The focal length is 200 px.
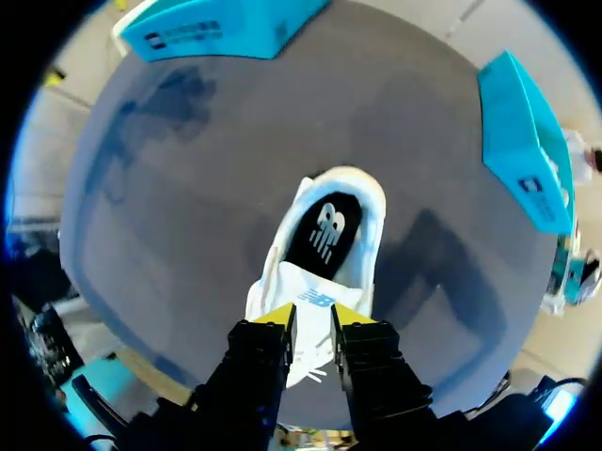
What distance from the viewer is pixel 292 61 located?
8.90 inches

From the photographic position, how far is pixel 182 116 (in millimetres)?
221

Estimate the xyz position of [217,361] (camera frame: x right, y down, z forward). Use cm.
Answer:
(-16.2, 21.8, 24.9)

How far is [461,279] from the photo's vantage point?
10.47 inches

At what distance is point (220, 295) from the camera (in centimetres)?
24.3

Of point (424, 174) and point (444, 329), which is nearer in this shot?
point (424, 174)

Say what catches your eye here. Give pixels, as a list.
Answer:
- tongue (308, 297)

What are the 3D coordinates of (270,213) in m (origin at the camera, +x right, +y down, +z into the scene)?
(-0.055, -0.021, 0.241)

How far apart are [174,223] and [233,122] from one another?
0.165 meters

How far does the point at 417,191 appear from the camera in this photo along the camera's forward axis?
251 millimetres

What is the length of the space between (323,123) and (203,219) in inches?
8.05

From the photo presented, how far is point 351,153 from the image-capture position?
9.51 inches

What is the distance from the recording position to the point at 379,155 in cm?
24.4

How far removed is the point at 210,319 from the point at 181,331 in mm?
75

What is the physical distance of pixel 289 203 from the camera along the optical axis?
9.50 inches

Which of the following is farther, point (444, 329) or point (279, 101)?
point (444, 329)

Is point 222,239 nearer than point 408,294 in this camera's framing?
Yes

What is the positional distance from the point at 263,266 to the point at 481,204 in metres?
0.375
